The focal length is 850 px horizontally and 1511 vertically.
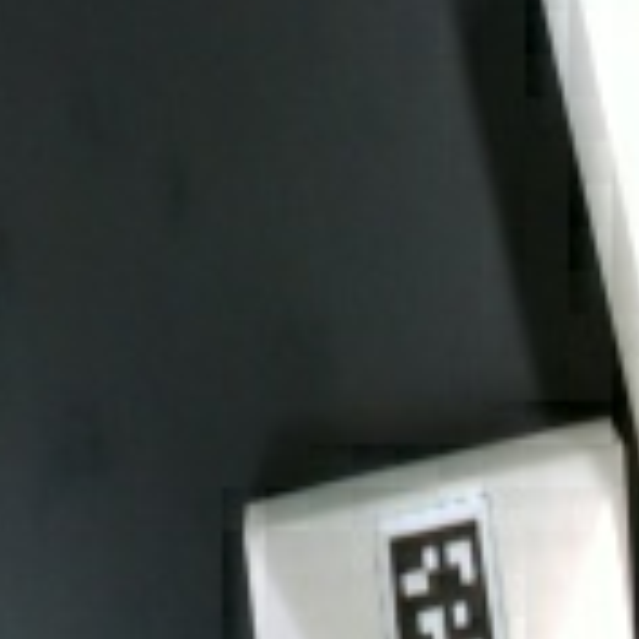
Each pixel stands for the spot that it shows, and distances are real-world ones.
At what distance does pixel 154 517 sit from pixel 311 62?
0.075m

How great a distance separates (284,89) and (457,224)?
44mm

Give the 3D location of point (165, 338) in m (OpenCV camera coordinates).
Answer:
(-0.037, 0.003, 0.205)

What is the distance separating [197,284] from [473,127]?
6.7cm

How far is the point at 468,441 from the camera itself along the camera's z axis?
209 mm

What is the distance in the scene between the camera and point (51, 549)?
21.3 centimetres

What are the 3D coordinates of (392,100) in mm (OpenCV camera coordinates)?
(17, -28, 197)

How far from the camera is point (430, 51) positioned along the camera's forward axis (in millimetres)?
195

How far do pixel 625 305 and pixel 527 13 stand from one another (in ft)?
0.136

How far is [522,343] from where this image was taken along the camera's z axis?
0.676 feet

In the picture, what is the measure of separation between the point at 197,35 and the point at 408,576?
3.32 inches

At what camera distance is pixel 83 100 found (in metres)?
0.196

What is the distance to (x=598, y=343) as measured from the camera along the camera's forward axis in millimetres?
206

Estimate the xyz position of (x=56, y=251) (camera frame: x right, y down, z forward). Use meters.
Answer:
(-0.063, -0.009, 0.202)

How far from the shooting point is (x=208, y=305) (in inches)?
8.04

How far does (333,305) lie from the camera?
0.204 meters

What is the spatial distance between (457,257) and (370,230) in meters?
0.020

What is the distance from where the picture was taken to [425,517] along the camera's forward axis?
20.1cm
